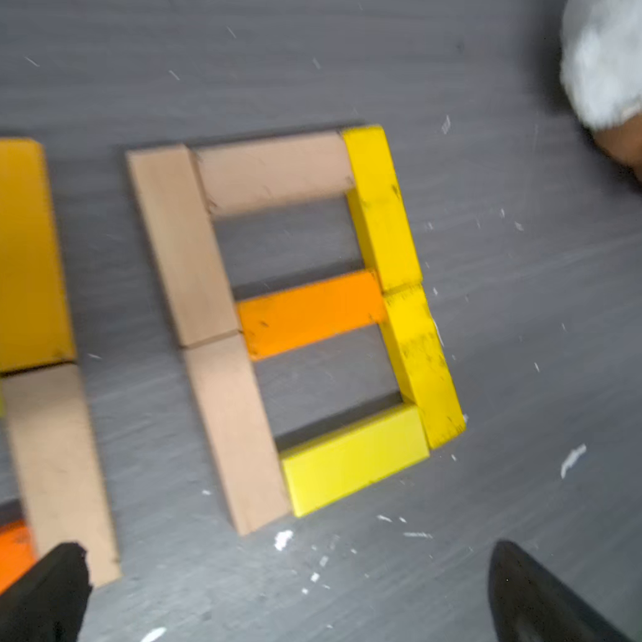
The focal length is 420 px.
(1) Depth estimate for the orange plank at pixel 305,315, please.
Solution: 225 millimeters.
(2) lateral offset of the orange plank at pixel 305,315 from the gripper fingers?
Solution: 16 millimeters to the right.
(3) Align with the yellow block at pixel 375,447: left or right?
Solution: Right.
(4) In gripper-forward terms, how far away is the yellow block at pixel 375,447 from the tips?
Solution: 119 millimeters.
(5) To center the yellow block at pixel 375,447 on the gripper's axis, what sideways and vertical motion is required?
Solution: 56 millimeters to the right, then 70 millimeters down.
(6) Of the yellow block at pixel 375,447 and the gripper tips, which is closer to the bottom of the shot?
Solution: The gripper tips.
